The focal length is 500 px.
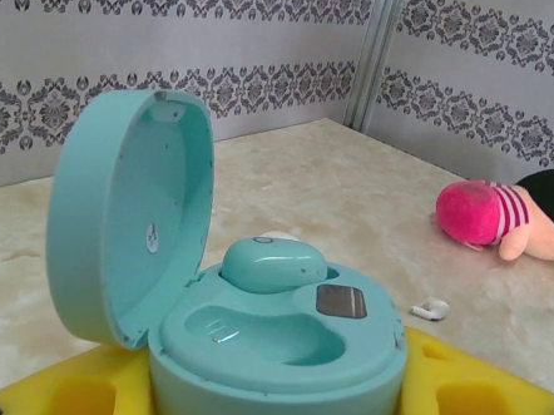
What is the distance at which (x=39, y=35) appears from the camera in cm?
44.3

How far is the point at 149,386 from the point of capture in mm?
70

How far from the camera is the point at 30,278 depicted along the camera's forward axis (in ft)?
1.229

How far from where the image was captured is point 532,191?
1.803ft

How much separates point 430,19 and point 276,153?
1.215ft

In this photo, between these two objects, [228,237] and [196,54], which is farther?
[196,54]

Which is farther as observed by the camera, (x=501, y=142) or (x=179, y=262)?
(x=501, y=142)

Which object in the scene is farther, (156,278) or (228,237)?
(228,237)

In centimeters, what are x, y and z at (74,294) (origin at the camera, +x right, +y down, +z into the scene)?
(-2.5, 1.1, 6.2)

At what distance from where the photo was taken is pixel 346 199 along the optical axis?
605mm

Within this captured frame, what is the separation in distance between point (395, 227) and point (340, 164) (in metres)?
0.163

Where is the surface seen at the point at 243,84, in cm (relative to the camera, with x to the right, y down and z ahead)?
(-4.6, -17.2, 68.0)

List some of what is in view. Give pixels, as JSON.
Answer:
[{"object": "teal charging case", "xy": [281, 365]}]

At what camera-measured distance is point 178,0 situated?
54.0cm

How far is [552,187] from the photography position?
541mm

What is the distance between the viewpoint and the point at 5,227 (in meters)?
0.423

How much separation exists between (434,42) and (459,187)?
369 millimetres

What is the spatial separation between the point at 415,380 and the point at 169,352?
0.114 ft
